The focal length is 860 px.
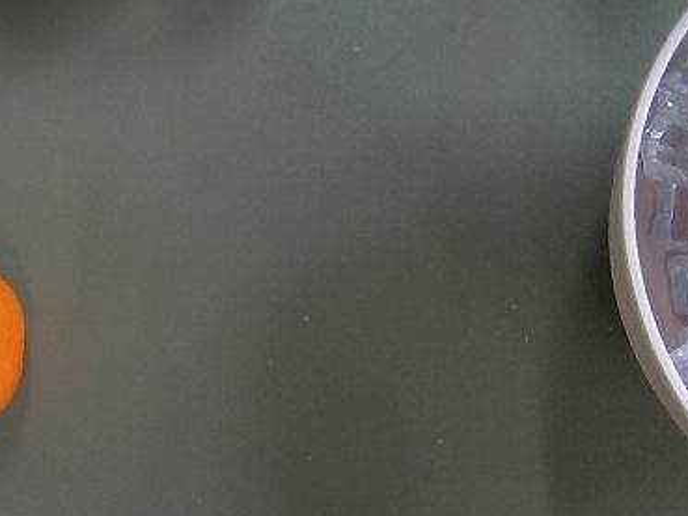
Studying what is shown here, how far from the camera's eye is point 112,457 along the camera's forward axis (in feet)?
1.060

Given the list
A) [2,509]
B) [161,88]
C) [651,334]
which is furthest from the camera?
[161,88]

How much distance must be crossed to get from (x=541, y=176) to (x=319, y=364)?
11.2cm

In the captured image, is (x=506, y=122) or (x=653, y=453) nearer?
(x=653, y=453)

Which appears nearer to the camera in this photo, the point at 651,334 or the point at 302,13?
the point at 651,334

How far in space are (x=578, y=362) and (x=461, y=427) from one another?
1.94 inches

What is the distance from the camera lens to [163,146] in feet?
1.127

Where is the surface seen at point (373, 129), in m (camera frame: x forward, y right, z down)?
(0.344, 0.012, -0.051)

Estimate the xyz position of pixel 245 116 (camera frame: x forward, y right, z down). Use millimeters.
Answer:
(346, -40, -57)

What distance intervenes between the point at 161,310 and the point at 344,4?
145mm

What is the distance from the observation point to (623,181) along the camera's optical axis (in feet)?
0.787

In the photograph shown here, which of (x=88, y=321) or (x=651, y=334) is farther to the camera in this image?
(x=88, y=321)

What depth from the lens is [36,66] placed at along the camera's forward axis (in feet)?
1.148

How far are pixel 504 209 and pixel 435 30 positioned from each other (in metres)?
0.078

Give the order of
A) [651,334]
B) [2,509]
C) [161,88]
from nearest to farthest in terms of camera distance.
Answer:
[651,334]
[2,509]
[161,88]

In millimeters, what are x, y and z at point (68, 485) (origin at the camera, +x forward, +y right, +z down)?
(321, -105, 87)

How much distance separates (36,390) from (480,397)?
0.169 meters

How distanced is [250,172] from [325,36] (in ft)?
0.211

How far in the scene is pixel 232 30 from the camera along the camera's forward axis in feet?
1.154

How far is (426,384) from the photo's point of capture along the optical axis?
328 millimetres

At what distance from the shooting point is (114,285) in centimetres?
33.4

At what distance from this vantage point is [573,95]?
34.6cm

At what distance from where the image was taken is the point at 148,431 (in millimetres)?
325
